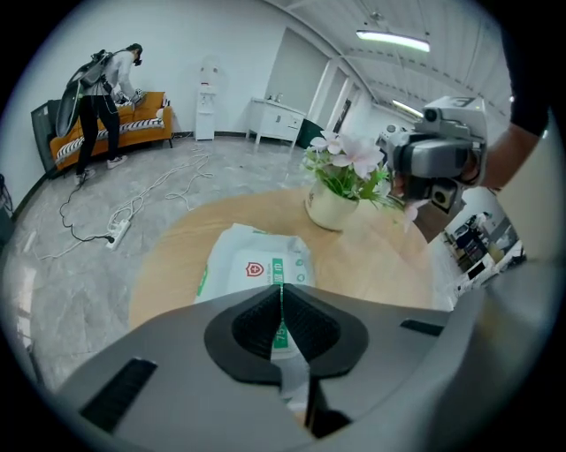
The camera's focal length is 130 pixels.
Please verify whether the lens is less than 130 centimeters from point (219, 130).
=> no
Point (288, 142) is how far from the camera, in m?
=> 2.908 meters
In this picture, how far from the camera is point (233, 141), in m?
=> 2.026 meters
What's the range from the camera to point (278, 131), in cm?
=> 232.3 centimeters
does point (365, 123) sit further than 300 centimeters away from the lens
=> yes
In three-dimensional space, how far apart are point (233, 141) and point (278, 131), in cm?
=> 89.5 centimeters
